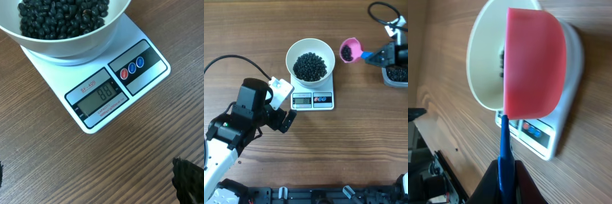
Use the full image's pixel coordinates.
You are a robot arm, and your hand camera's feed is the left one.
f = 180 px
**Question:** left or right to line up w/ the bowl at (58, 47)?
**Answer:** Should be left.

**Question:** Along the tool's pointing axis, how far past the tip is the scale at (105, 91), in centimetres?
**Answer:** The scale at (105, 91): 15.5 centimetres.

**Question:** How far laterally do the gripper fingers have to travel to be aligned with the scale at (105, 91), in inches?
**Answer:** 0.7 inches right.

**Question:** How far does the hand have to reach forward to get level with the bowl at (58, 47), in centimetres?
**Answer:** Around 11.2 centimetres to go.

